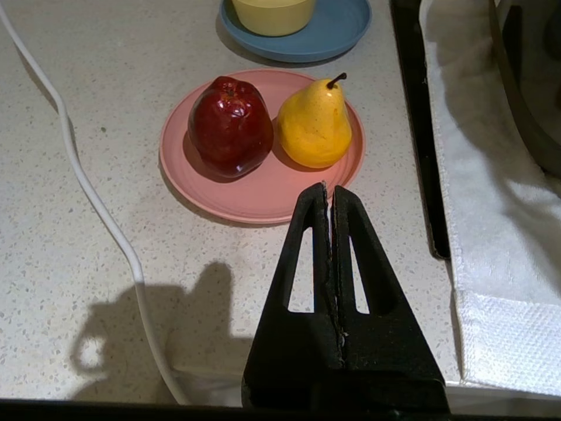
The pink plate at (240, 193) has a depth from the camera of 34cm.
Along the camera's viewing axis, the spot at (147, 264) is 30cm out.
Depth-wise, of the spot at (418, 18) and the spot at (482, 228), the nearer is the spot at (482, 228).
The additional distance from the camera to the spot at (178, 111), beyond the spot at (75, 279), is 7cm.
